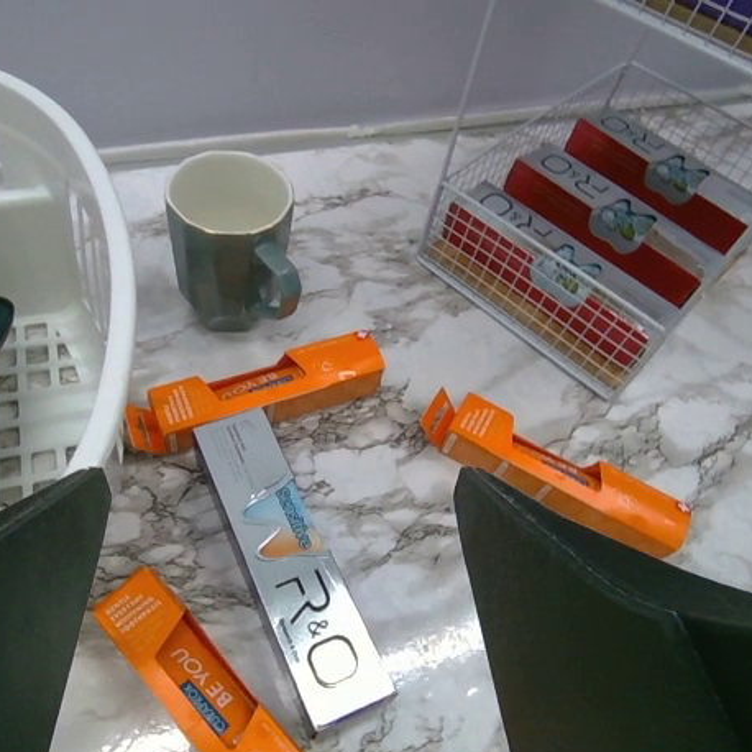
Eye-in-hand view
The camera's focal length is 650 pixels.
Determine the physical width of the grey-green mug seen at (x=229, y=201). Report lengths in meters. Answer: 0.07
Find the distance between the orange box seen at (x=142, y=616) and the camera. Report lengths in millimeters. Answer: 341
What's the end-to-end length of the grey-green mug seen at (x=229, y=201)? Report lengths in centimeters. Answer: 12
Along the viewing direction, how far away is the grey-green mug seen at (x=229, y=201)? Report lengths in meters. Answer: 0.44
